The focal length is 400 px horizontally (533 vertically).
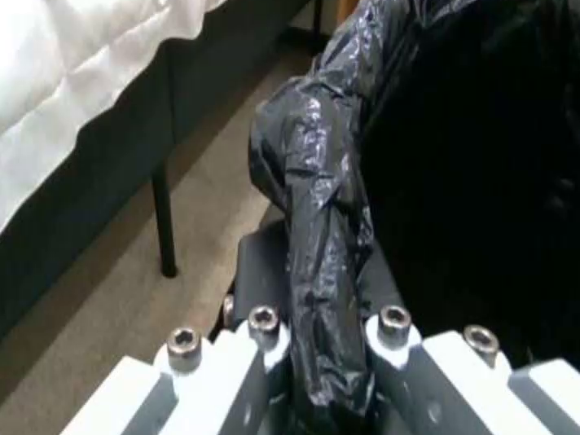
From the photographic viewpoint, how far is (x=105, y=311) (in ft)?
2.025

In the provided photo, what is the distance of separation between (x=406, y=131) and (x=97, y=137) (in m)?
0.338

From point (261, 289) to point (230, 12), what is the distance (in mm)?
604

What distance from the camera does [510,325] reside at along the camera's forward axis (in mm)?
237

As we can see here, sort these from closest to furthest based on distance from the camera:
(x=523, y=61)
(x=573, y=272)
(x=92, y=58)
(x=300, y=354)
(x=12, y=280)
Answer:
(x=300, y=354), (x=523, y=61), (x=573, y=272), (x=92, y=58), (x=12, y=280)

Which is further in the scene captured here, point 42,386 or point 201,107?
point 201,107

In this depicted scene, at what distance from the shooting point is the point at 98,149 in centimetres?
40.6

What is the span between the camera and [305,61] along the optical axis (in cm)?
137.9

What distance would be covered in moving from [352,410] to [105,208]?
429mm

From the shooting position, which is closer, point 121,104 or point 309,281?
point 309,281

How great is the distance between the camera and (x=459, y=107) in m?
0.183

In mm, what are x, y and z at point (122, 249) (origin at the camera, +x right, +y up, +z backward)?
(-308, -44, -708)

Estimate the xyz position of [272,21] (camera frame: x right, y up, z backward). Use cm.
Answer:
(-4.0, 32.3, -87.6)

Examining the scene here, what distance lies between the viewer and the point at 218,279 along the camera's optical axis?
0.689 meters

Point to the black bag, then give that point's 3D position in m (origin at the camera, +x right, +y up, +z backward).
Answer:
(325, 245), at (0.008, -0.005, -0.095)

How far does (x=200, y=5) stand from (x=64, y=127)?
211 millimetres

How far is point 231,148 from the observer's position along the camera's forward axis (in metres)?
0.970

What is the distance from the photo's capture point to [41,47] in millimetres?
242
